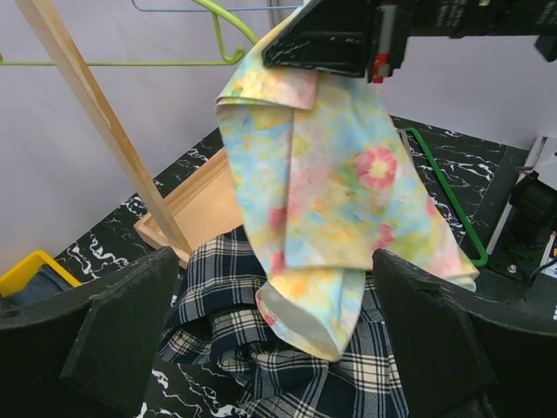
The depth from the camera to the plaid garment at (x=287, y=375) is 0.401 metres.
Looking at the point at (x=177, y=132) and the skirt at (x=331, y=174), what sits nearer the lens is the skirt at (x=331, y=174).
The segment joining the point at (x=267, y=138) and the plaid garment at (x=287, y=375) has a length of 0.280 metres.
